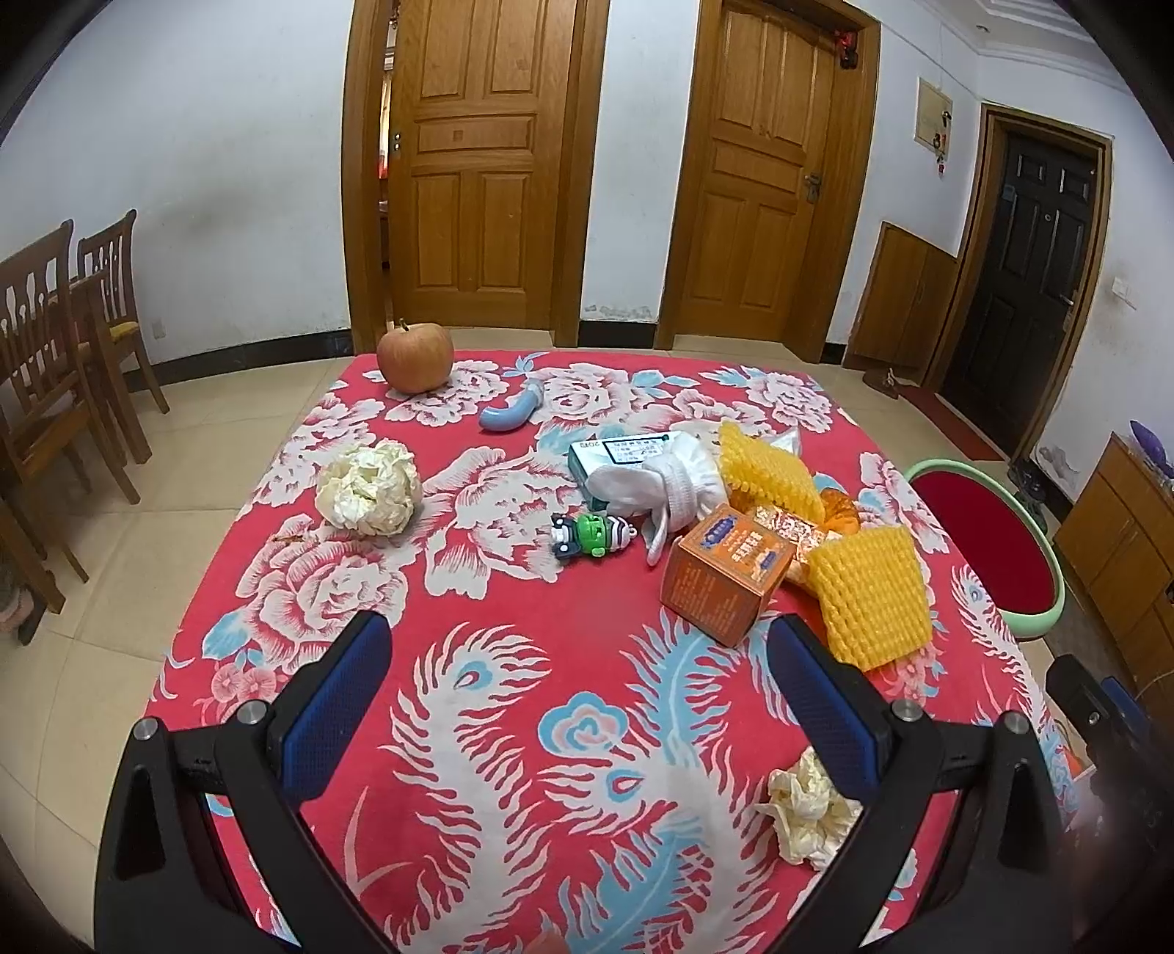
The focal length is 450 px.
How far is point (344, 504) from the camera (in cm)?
22.2
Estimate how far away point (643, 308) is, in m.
1.870
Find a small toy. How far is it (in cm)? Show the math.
Location: (593, 534)
Edges: (552, 537), (635, 535)
Span in pixels = sqrt((635 - 552)^2 + (537 - 535)^2) = 83 px
Real span ≈ 4.6 cm
Depth = focal length * real span / span in pixels = 450 * 4.6 / 83 = 24.9 cm
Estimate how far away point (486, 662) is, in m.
0.196
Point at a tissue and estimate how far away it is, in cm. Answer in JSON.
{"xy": [368, 492], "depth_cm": 22.6}
